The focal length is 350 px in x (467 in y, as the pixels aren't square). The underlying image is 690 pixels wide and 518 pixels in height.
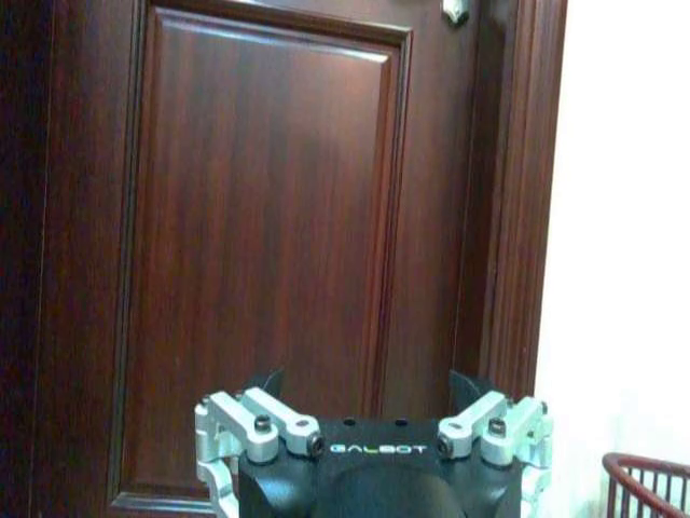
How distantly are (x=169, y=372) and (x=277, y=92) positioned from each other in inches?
15.10

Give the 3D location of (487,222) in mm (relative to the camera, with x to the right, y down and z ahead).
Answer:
(198, -45, 503)

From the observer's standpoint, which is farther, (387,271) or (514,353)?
(387,271)

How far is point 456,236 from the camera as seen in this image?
1.936 ft

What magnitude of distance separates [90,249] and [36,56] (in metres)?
0.217

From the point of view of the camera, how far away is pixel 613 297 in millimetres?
500

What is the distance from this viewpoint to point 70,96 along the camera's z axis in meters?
0.532

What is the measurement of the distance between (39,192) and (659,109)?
0.920 metres

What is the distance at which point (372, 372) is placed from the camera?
59.2 cm

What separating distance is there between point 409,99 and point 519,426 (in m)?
0.505

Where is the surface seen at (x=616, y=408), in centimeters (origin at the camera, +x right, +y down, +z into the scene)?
(38.4, 15.5, 50.1)

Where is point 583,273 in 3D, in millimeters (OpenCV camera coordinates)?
(334, 9, 497)

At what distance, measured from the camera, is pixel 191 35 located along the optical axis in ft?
1.803

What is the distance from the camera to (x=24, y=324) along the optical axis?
1.681 feet

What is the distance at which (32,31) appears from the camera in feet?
1.620

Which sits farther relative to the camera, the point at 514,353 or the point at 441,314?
the point at 441,314

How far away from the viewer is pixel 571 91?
1.624 feet

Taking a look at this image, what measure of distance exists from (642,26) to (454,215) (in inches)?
12.80

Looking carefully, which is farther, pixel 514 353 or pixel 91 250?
pixel 91 250

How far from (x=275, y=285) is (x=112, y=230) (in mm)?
261

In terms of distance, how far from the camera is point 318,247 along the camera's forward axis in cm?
57.9
